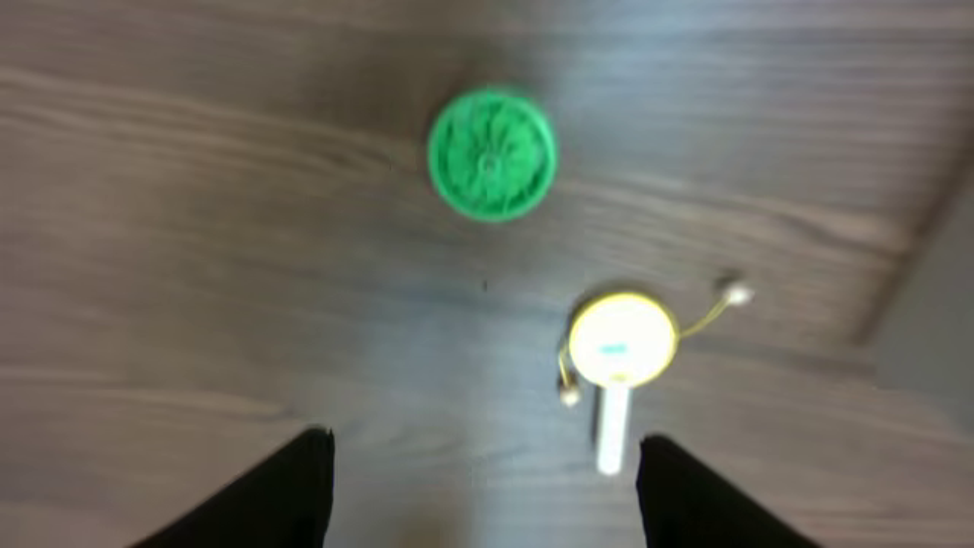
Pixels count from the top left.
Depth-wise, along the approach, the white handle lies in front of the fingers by 12.6 cm.
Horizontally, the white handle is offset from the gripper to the right.
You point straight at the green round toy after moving 0.2 cm to the right and 3.7 cm up.
